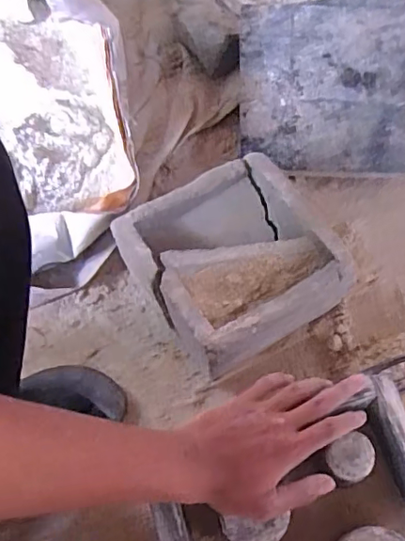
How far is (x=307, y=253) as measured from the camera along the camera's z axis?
22.83 inches

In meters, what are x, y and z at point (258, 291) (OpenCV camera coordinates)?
(0.062, 0.023, 0.569)

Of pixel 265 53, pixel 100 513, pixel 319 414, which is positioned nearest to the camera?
pixel 319 414

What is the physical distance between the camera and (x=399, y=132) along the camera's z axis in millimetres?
706

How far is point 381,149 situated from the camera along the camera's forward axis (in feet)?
2.306

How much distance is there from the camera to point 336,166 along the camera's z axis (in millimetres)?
708

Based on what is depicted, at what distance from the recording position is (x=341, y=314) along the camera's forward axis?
62.7cm

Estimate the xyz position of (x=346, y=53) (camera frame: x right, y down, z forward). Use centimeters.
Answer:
(20.3, -30.1, 74.2)

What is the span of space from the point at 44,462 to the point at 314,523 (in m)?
0.289

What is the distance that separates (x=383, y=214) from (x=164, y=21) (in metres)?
0.448

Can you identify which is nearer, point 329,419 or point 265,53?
point 329,419

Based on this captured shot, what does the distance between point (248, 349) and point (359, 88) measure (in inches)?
15.87

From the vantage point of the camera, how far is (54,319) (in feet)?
2.189

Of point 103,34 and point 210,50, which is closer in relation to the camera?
point 103,34

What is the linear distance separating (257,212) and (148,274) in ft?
0.516

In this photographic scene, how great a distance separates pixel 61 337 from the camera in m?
0.656

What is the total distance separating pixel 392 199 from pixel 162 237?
31.1 centimetres

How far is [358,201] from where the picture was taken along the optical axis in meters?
0.705

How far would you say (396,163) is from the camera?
70.5 centimetres

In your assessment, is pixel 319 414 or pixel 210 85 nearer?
pixel 319 414

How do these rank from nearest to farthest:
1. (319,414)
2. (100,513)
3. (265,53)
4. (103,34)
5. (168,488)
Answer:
(168,488)
(319,414)
(100,513)
(103,34)
(265,53)

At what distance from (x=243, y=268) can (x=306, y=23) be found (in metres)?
0.395

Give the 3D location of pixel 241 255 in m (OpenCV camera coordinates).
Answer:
(0.045, -0.015, 0.581)
